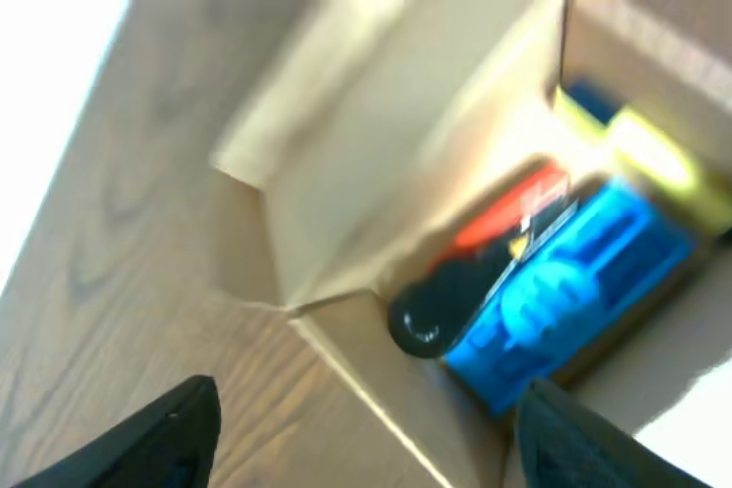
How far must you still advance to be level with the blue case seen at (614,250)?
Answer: 13.8 centimeters.
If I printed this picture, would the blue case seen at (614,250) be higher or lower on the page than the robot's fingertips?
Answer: Higher.
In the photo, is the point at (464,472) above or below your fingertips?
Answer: Below.
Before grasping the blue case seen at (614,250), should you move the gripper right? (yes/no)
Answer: Yes.
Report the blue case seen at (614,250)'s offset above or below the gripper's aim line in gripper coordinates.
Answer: 3.3 centimeters down.
